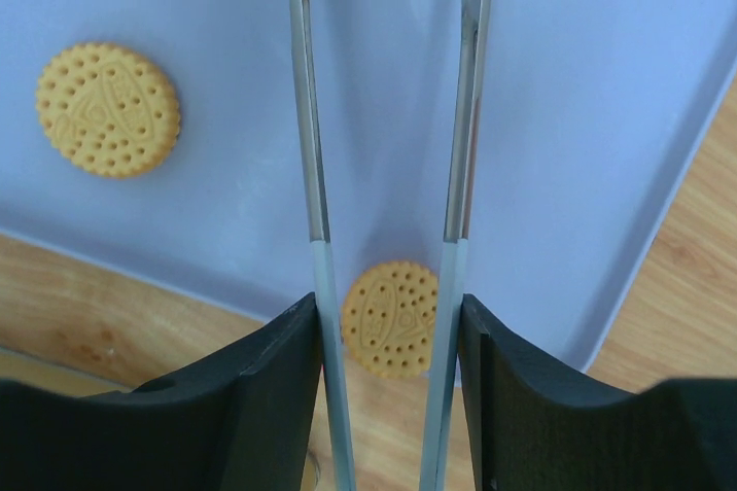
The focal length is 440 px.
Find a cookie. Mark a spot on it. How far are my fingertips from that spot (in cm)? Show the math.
Where the fingertips would meet: pixel (390, 302), depth ≈ 14.9 cm
Cookie: pixel (108, 105), depth ≈ 16.4 cm
Forward = object depth - fingertip depth = 16.4 - 14.9 = 1.5 cm
Right of the fingertips ≈ -10.6 cm
Down from the fingertips ≈ -7.1 cm
Total distance = sqrt(forward^2 + right^2 + down^2) = sqrt(1.5^2 + (-10.6)^2 + (-7.1)^2) = 12.8 cm
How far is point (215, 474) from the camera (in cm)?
6.4
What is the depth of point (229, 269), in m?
0.186
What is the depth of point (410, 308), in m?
0.182
